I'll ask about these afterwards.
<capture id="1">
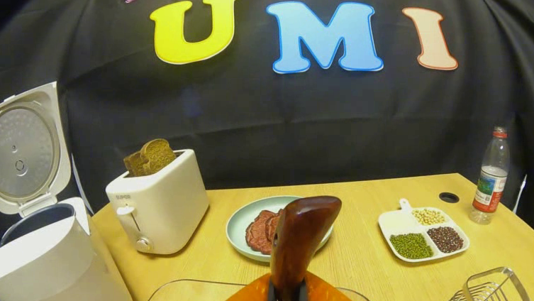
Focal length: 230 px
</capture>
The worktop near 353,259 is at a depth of 0.312 metres.
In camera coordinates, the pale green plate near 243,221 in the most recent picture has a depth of 0.449 metres.
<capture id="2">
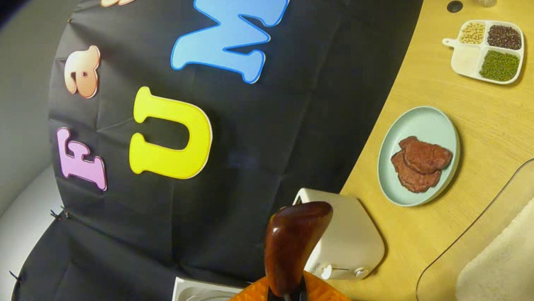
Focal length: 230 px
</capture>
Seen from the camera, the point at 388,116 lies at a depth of 0.559 metres.
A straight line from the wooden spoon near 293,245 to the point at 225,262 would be 0.955 metres long.
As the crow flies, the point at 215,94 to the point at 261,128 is 0.183 metres.
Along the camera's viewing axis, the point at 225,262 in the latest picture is 0.878 metres out.
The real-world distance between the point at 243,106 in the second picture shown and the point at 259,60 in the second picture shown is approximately 0.165 metres.
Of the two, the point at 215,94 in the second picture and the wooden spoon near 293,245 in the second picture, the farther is the point at 215,94 in the second picture.
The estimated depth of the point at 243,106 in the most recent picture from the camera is 0.679 metres.
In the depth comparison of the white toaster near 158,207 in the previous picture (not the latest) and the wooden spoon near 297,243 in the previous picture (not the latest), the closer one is the wooden spoon.
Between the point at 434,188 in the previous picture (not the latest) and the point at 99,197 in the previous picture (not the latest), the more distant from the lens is the point at 99,197 in the previous picture (not the latest).
